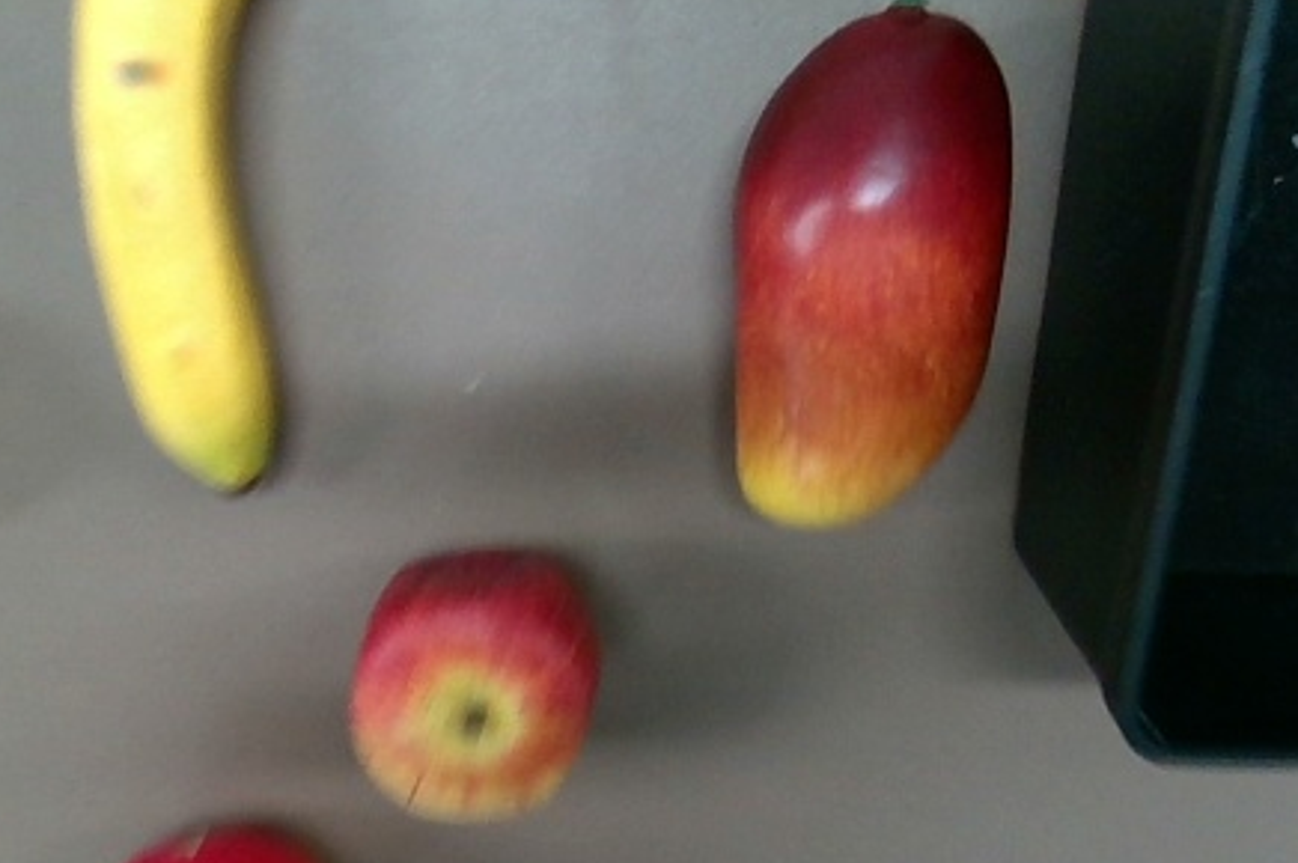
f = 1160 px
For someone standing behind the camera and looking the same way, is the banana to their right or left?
left

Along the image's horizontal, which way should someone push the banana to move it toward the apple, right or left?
right

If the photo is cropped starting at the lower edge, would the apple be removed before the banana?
yes

